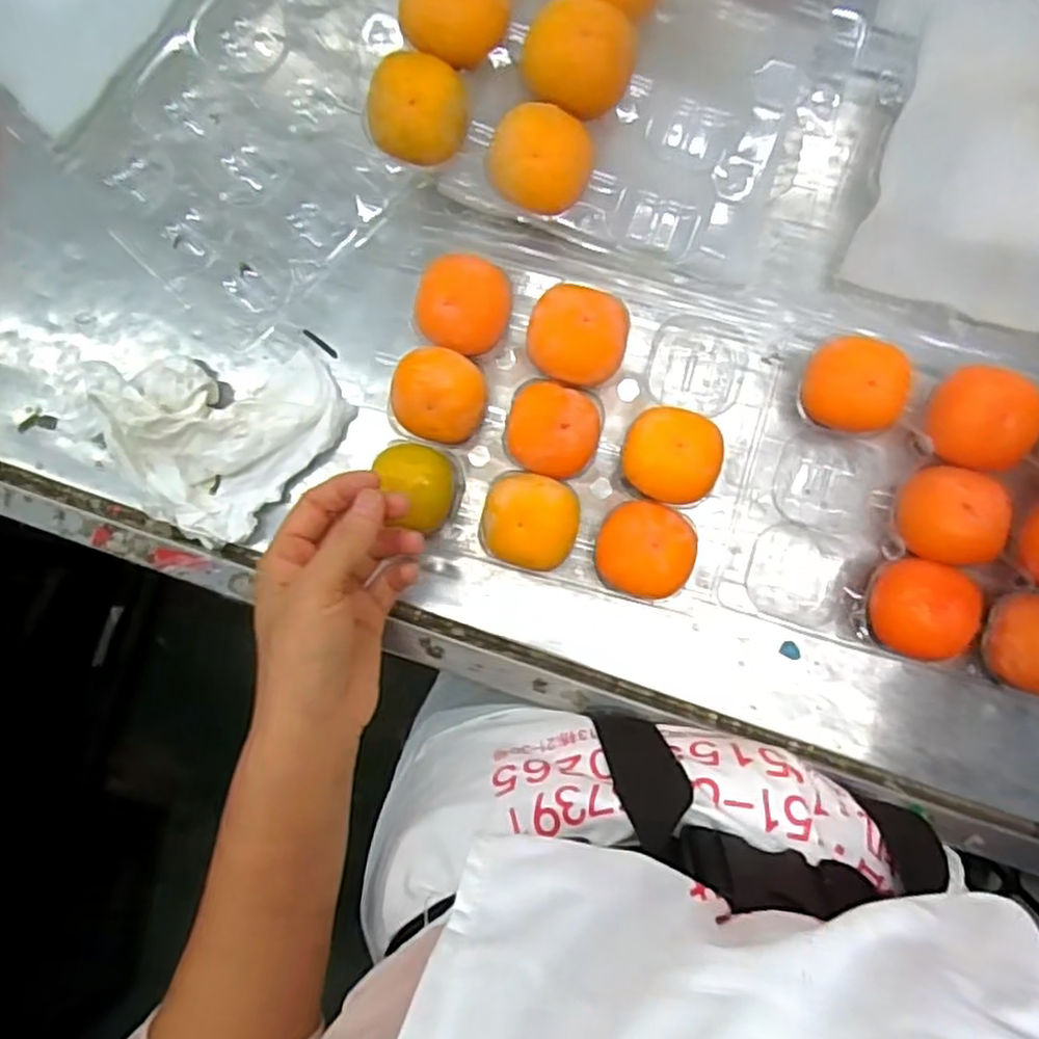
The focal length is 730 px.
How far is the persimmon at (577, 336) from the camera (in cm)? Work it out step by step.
Opposite edges: (577, 285), (577, 388)
Real size ≈ 5.9 cm
Size in the image = 388 - 285 = 103 px
Depth = focal length · real size / size in the image = 730 · 5.9 / 103 = 41.8 cm
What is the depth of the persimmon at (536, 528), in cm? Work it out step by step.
Opposite edges: (530, 473), (530, 571)
Real size ≈ 5.6 cm
Size in the image = 571 - 473 = 98 px
Depth = focal length · real size / size in the image = 730 · 5.6 / 98 = 41.7 cm
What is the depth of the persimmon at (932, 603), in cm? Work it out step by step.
Opposite edges: (866, 610), (983, 610)
Real size ≈ 6.6 cm
Size in the image = 983 - 866 = 117 px
Depth = focal length · real size / size in the image = 730 · 6.6 / 117 = 41.2 cm
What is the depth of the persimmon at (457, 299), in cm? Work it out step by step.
Opposite edges: (468, 253), (468, 357)
Real size ≈ 6.0 cm
Size in the image = 357 - 253 = 104 px
Depth = focal length · real size / size in the image = 730 · 6.0 / 104 = 42.1 cm
